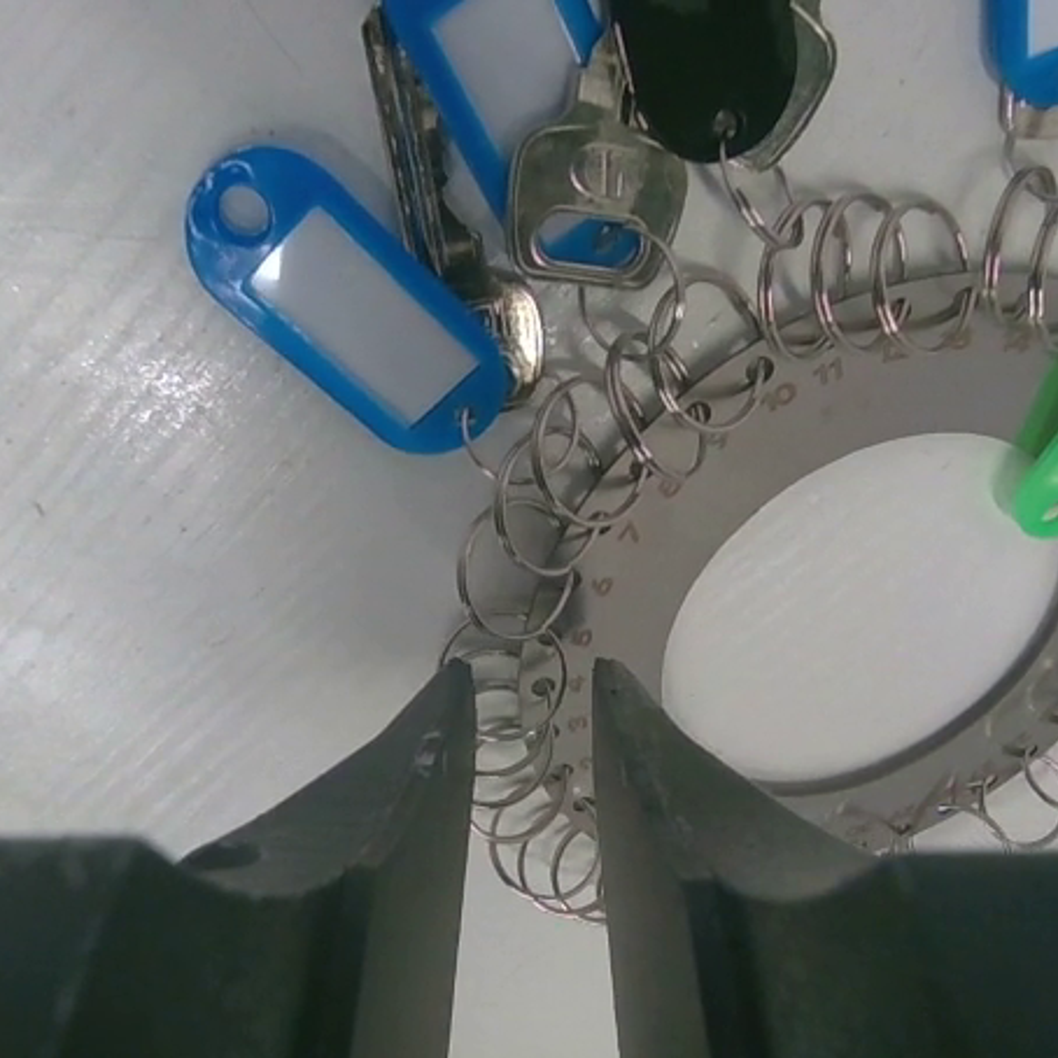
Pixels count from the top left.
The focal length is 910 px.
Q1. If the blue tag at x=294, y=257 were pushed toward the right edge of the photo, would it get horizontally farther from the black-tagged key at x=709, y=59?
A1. No

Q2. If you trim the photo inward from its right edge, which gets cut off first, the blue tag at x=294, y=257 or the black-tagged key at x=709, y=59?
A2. The black-tagged key

